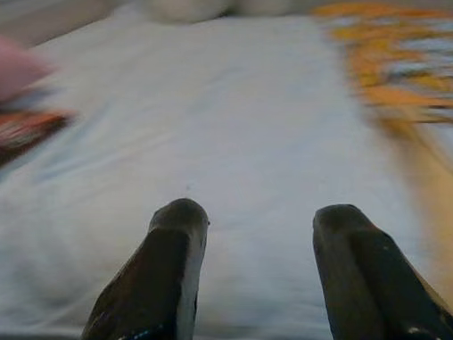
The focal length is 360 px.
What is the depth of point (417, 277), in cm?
6.7
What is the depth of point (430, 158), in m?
0.43
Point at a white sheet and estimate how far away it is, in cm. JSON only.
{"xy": [211, 128], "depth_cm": 52.8}
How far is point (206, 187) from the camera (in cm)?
41.5
